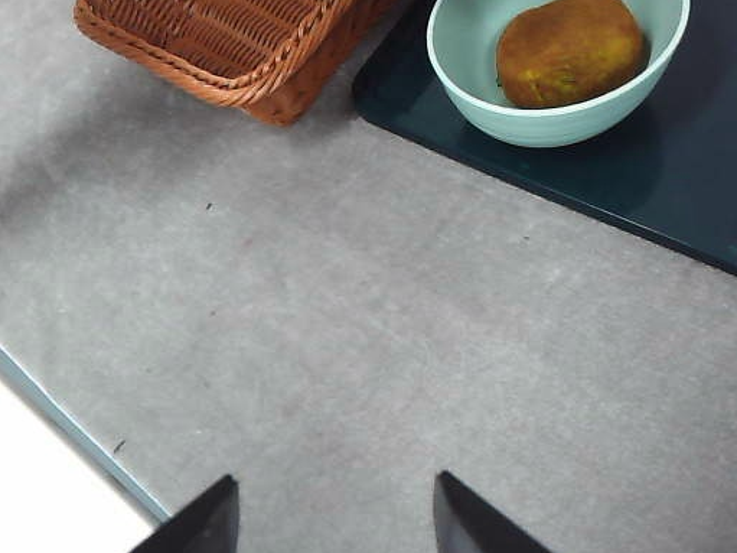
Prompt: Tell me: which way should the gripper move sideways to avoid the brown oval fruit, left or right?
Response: Left

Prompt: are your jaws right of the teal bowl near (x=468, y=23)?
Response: No

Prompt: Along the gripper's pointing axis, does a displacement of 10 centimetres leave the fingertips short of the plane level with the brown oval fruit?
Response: Yes

